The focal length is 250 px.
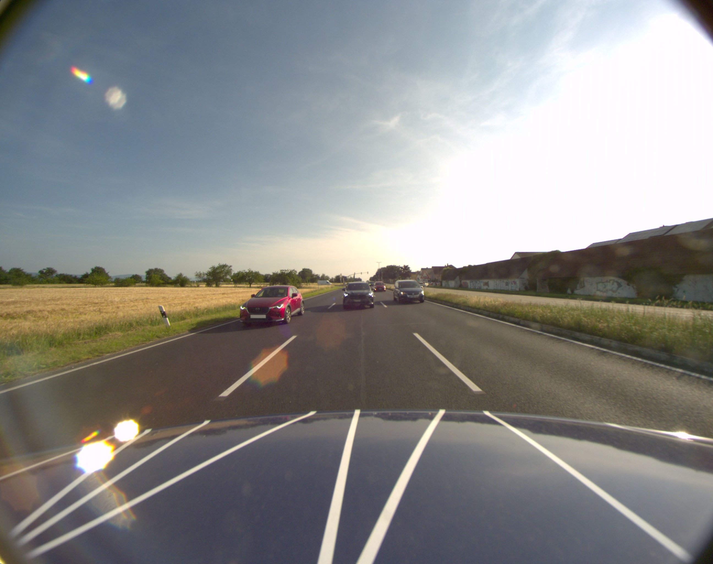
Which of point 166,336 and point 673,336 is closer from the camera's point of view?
point 673,336

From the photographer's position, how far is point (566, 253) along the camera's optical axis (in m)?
38.6

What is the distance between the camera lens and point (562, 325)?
7.12 meters

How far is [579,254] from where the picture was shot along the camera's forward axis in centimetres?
3581

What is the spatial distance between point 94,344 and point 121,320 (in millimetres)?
4982

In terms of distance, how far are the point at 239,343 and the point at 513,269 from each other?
55.0 meters

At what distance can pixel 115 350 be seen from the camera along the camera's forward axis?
6.48 meters

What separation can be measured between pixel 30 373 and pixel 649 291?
40.4 metres

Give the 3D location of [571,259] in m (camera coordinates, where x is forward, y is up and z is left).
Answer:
(36.70, 3.74, -31.27)

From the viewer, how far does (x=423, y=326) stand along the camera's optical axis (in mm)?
9274

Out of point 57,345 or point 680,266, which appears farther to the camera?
point 680,266

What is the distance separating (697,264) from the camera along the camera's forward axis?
21.6 meters

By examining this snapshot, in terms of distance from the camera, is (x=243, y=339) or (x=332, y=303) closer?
(x=243, y=339)

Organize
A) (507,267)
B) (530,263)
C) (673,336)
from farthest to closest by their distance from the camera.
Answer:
1. (507,267)
2. (530,263)
3. (673,336)

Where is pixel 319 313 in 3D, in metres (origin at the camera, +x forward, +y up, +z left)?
(13.91, -1.59, 2.14)

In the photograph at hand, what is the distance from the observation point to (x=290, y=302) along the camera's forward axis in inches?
417

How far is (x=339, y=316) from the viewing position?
40.2 feet

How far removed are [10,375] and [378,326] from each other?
9.01m

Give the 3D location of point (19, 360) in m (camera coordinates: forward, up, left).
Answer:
(6.93, -2.09, 9.35)

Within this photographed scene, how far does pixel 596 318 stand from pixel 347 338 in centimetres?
678

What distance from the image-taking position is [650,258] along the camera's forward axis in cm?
2583

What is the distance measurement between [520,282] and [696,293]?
81.9ft

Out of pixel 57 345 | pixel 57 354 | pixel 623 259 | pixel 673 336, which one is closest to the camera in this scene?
pixel 673 336
